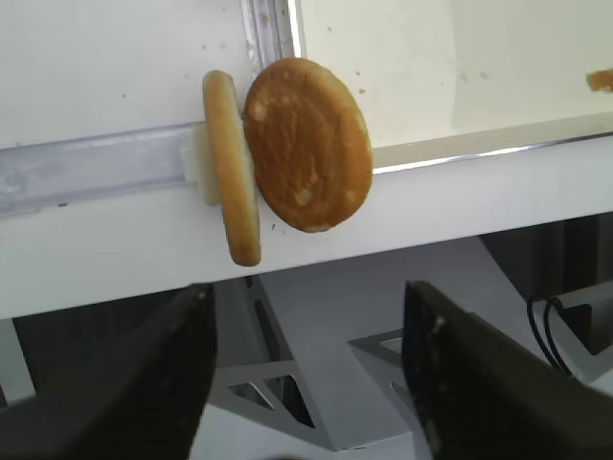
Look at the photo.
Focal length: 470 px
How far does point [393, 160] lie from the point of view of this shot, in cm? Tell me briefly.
From the viewpoint of this photo, point [393, 160] is 27.9cm away.
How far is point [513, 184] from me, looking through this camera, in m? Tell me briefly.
The camera sees point [513, 184] at a depth of 0.320m.
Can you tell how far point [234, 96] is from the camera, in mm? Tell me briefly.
Point [234, 96] sits 195mm from the camera.
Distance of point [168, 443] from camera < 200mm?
yes
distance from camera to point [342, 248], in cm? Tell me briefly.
Point [342, 248] lies at roughly 31.0cm from the camera.
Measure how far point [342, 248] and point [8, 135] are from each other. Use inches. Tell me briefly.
Measured point to point, point [342, 248] and point [8, 135] are 8.0in apart.
